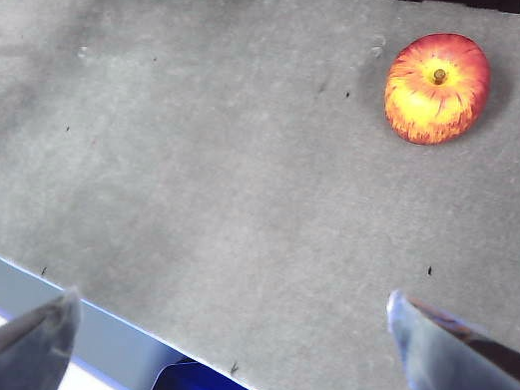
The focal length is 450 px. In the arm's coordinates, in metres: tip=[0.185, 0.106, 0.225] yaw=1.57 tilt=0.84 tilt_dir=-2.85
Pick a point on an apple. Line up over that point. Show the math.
Apple: pixel (437, 86)
Where the gripper would land: (329, 371)
Error right in the image: about 0.094 m
Error up in the image: about 0.173 m
Image right, in the arm's axes = (cos(yaw), sin(yaw)) = (cos(1.57), sin(1.57)) = (0.001, 1.000)
Image up, in the arm's axes = (-sin(yaw), cos(yaw)) = (-1.000, 0.001)
Move = error right * image right + error up * image up = 0.094 * (0.001, 1.000) + 0.173 * (-1.000, 0.001) = (-0.173, 0.094) m
Goal = tip + move = (0.185, 0.106) + (-0.173, 0.094) = (0.012, 0.200) m
Length of the move = sqrt((-0.173)^2 + 0.094^2) = 0.197 m
Lined up already (within 0.02 m)? 0.197 >= 0.02, so no
